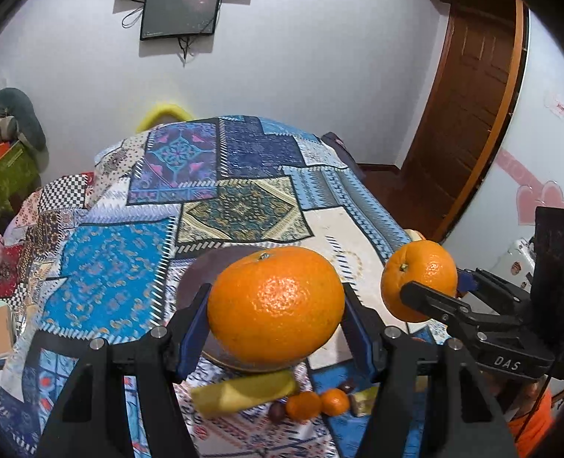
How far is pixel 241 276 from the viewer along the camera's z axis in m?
0.091

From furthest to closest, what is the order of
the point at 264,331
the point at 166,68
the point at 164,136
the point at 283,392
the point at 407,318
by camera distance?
the point at 166,68
the point at 164,136
the point at 283,392
the point at 407,318
the point at 264,331

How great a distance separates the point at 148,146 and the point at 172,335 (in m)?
0.557

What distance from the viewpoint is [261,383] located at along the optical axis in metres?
0.187

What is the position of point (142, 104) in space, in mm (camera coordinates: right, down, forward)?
(-784, -701, 966)

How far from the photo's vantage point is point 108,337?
0.195 metres

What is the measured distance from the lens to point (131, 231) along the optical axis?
1.199 ft

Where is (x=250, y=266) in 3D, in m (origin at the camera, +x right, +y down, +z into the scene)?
(-0.013, 0.016, 0.095)

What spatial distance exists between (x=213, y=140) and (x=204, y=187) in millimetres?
147

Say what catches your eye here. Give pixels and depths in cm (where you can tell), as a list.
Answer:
- patchwork blanket (105, 270): 26.8 cm
- dark purple plate (210, 263): 30.6 cm
- yellow banana (245, 391): 17.6 cm
- wooden door (468, 100)

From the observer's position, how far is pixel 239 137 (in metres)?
0.570

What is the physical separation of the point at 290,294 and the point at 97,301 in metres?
0.298

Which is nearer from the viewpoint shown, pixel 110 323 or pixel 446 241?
pixel 110 323

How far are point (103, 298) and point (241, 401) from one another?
0.224 m

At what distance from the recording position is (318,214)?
460 mm

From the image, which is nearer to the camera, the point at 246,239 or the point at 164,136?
the point at 246,239

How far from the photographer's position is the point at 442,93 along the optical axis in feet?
4.515

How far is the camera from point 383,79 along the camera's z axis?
1.390 meters
